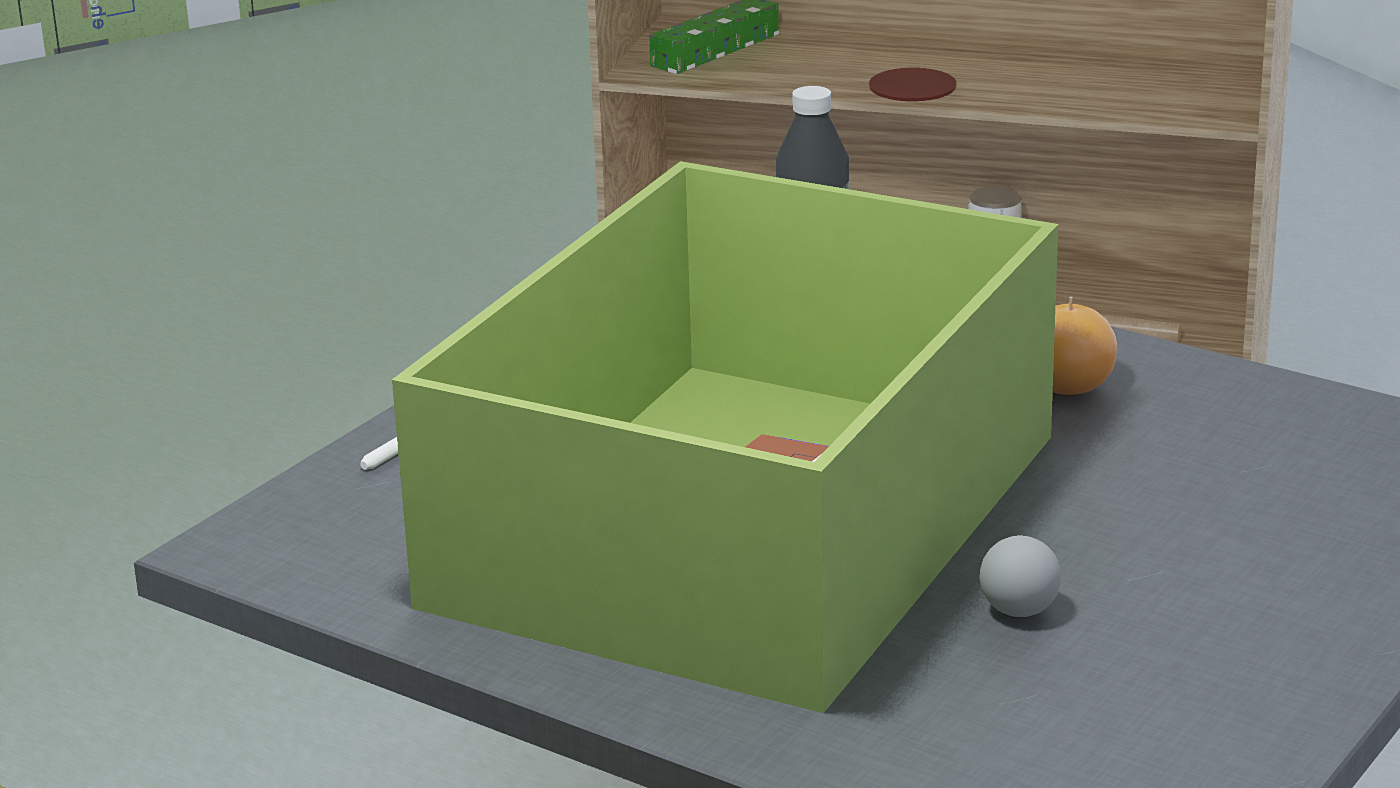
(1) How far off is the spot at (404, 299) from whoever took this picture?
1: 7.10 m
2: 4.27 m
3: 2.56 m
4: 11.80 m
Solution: 2
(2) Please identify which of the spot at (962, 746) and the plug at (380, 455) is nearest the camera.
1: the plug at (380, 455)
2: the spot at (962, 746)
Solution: 2
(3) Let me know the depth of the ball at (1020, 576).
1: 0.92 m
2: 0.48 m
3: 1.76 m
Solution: 3
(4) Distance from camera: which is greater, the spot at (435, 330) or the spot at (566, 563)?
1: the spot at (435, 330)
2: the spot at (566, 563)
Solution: 1
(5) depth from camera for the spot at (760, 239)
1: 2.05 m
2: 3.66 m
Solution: 1
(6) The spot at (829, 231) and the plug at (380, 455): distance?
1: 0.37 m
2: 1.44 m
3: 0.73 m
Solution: 1
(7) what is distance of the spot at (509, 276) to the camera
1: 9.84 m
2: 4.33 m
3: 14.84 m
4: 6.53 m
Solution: 2
